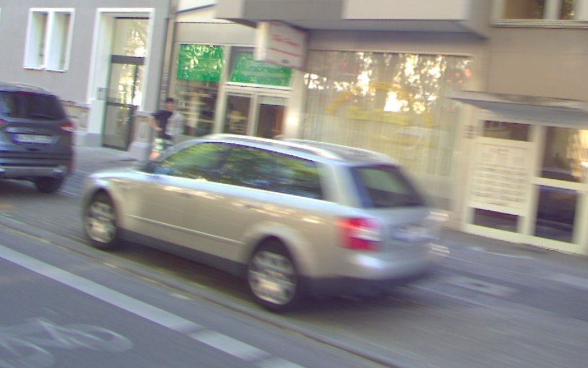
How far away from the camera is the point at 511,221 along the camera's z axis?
12749 mm

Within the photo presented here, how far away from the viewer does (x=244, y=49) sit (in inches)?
606

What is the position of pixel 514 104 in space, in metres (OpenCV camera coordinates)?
(3.40, -1.17, 8.98)

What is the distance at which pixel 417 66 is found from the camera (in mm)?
11782

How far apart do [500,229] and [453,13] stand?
393cm

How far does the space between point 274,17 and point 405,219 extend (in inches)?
302

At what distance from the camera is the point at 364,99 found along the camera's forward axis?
496 inches

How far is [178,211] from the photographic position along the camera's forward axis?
6.31 meters

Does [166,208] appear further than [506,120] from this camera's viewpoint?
No

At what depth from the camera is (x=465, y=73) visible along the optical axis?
11.1 m

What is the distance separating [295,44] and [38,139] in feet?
18.1

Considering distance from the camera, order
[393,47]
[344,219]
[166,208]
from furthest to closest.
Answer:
[393,47]
[166,208]
[344,219]

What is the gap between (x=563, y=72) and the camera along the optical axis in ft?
32.2

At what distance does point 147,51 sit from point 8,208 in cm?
815

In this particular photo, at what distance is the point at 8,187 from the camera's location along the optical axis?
1141 centimetres

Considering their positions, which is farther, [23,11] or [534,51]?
[23,11]

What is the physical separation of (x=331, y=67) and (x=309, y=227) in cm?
840

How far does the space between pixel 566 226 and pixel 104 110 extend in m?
13.1

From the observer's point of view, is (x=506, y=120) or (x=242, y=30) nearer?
(x=506, y=120)

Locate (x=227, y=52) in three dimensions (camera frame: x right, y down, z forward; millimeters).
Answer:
(-1567, -3053, 15065)

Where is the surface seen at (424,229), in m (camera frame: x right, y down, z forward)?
(1.23, 0.42, 5.66)

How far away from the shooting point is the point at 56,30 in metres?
19.7

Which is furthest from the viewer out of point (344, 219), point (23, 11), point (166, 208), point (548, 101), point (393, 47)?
point (23, 11)
